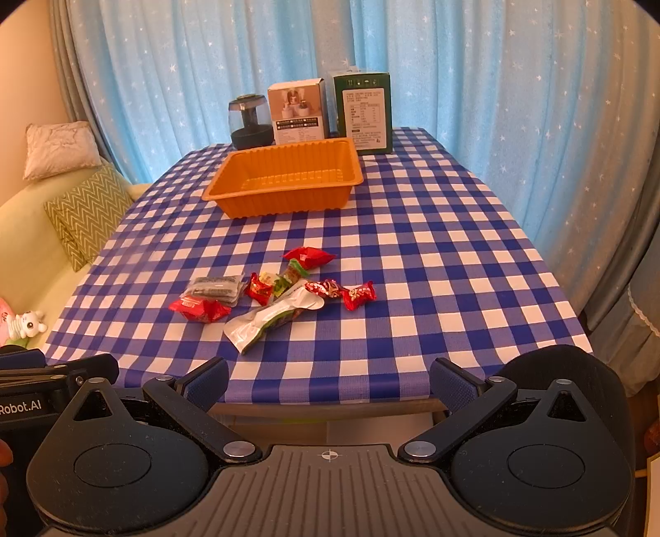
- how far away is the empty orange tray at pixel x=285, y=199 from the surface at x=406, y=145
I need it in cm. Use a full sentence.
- distance from the surface at x=406, y=145 to the empty orange tray at pixel x=285, y=199 is roughly 42.7 cm
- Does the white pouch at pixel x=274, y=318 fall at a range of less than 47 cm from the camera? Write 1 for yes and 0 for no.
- 1
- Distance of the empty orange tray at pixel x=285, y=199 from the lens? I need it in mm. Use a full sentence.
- The depth of the empty orange tray at pixel x=285, y=199 is 502 mm.
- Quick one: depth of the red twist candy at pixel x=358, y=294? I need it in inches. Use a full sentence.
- Measured from the camera, the red twist candy at pixel x=358, y=294 is 13.9 in away.
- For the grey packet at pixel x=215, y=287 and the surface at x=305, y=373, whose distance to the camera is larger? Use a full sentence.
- Of the two, the grey packet at pixel x=215, y=287 and the surface at x=305, y=373, the farther is the grey packet at pixel x=215, y=287.
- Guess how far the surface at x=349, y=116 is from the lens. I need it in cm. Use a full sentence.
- The estimated depth of the surface at x=349, y=116 from the camera is 63.2 cm.
